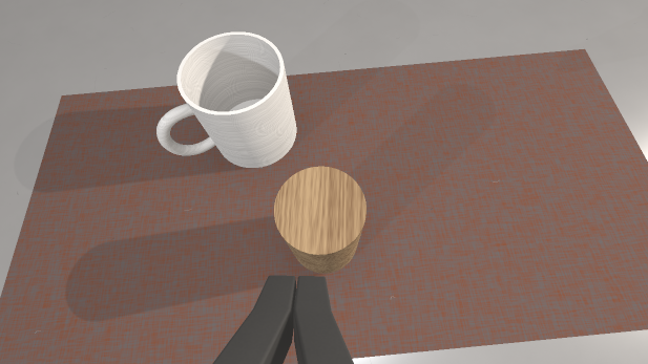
sensor-to-cylinder at pixel x=320, y=217 distance: 0.196 meters
the mug at pixel x=233, y=86 distance to camera: 0.312 meters
range the cylinder at pixel x=320, y=217 to the spot at pixel x=37, y=54: 0.429 meters
lens-to-spot at pixel x=308, y=148 distance: 0.317 meters
depth at the spot at pixel x=573, y=37: 0.365 meters
depth reading for the spot at pixel x=340, y=277: 0.266 meters
point-to-point distance the spot at pixel x=608, y=120–the mug at pixel x=233, y=86: 0.382 meters
point-to-point distance the spot at pixel x=573, y=37–the spot at pixel x=514, y=104: 0.131 meters
